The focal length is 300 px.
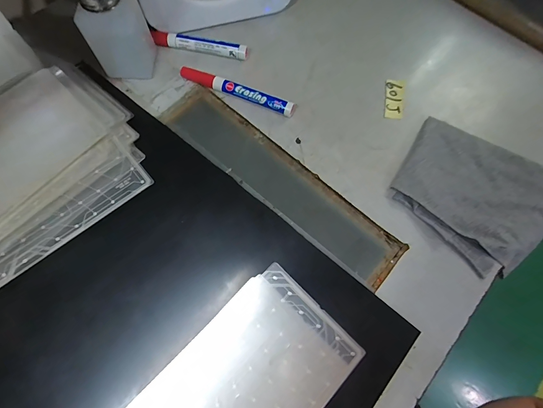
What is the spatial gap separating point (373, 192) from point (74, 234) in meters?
0.299

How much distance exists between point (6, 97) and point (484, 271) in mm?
516

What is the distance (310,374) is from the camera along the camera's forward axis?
0.256 metres

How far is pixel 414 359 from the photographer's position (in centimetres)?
26.6

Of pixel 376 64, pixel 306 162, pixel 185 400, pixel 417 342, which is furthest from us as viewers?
pixel 376 64

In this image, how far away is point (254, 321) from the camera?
0.268 metres

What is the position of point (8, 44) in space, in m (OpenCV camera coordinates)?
(-0.246, -0.149, 0.280)

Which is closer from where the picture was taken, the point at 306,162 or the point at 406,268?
the point at 406,268

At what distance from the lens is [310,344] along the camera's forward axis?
0.263 m

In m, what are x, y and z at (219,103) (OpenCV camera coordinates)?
(-0.062, -0.120, 0.359)

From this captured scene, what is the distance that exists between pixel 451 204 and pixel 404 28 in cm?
27.5

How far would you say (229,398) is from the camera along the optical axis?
9.74 inches

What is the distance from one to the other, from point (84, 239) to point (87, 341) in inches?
5.65

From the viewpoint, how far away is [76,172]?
0.954 ft

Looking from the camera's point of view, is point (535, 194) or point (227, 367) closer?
point (227, 367)

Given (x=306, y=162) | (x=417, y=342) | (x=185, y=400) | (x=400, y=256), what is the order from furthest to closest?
(x=306, y=162) → (x=400, y=256) → (x=417, y=342) → (x=185, y=400)

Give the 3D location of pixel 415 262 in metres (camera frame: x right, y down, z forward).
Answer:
(0.144, 0.058, 0.299)

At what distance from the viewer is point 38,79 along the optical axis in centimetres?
31.4

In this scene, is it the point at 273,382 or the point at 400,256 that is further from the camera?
the point at 400,256

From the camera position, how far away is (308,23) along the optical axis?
0.401 meters

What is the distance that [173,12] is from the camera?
36.3cm

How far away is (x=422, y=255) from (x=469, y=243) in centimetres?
4.9

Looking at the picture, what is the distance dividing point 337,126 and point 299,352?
24.0cm
